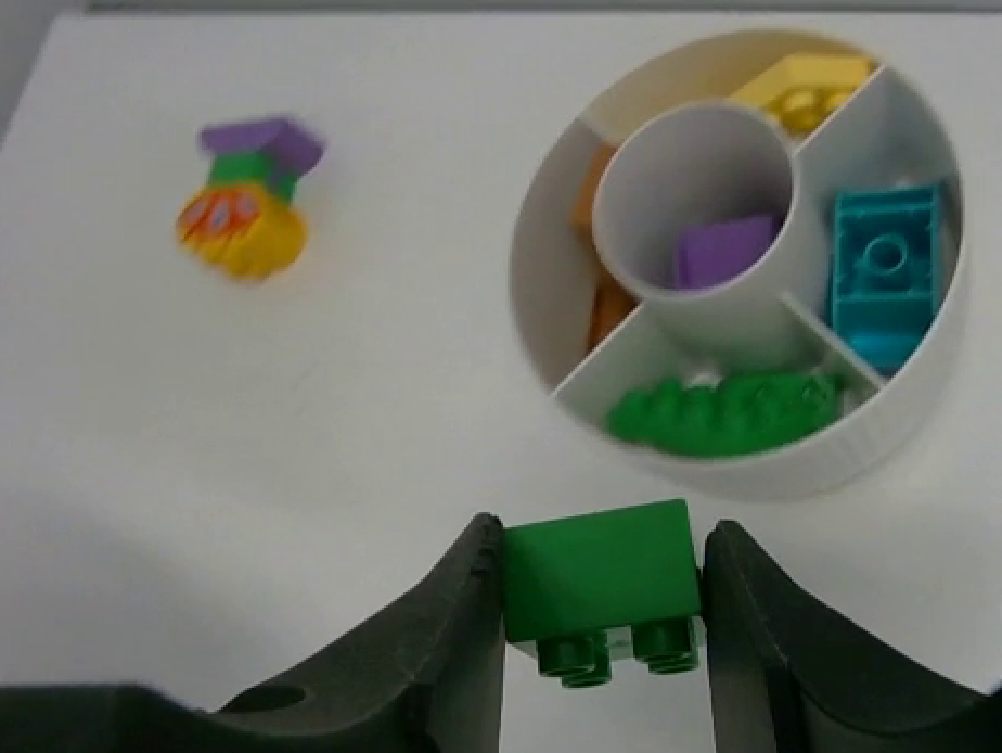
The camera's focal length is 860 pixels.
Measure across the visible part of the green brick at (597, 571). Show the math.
Real size ≈ 2.6 cm
Edges: (588, 515), (612, 661)
Apparent size = √((612 − 588)² + (661 − 515)²) = 148 px
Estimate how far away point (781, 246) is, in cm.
23.1
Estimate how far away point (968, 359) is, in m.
0.318
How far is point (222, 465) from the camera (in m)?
0.444
